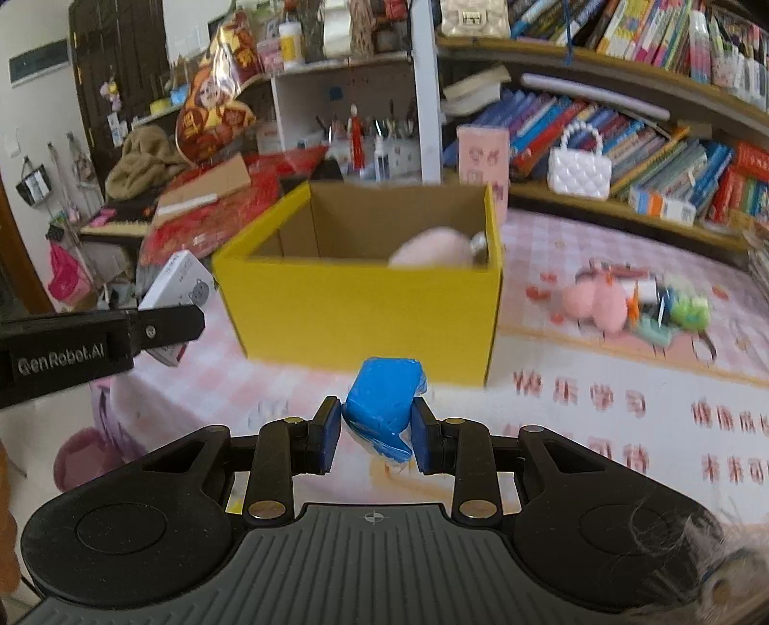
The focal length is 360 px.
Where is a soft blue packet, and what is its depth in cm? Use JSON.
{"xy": [382, 402], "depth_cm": 13.2}
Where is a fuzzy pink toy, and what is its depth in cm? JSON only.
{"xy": [599, 303], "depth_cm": 32.1}
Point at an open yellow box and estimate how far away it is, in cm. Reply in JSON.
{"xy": [365, 318], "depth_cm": 27.8}
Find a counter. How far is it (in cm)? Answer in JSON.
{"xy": [577, 346], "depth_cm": 32.2}
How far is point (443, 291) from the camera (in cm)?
24.5
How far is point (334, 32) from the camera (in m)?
0.488
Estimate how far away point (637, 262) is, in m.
0.447
